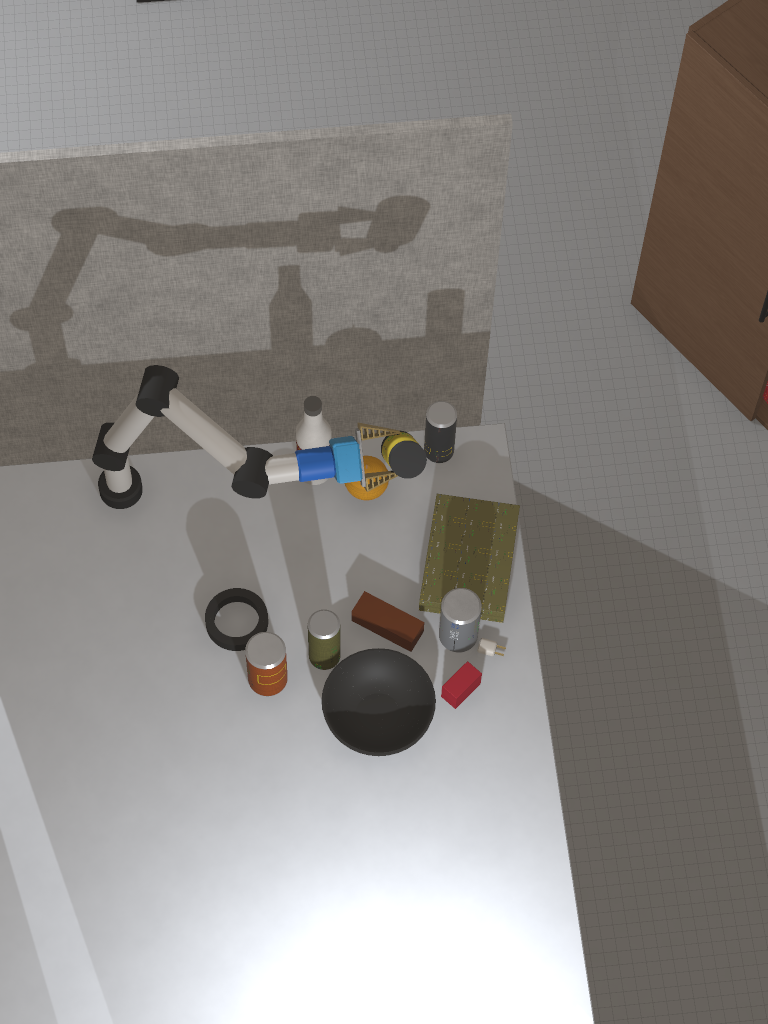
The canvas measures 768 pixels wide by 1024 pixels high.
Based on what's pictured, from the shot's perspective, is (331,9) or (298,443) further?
(331,9)

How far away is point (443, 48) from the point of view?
5154mm

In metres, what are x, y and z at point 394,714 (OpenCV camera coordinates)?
(0.017, 0.335, 3.727)

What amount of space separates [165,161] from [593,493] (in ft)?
4.558

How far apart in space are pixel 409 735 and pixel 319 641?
21.7 centimetres

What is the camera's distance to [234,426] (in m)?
4.391

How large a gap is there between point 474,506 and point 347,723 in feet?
1.457

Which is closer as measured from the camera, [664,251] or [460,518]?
[460,518]

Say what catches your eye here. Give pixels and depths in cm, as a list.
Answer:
- plug (489, 647): 376.9 cm

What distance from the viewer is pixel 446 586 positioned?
3.795 metres

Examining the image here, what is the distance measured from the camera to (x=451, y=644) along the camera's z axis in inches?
147.88

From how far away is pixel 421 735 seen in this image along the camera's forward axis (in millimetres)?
3647

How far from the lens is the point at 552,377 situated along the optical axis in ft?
15.610

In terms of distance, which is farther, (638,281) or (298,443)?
(638,281)

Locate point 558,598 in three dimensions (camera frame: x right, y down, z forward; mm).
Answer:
(350, 173, 4522)

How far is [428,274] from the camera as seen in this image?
13.068ft

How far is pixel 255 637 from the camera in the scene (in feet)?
12.000

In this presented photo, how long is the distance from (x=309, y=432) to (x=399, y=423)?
0.686m
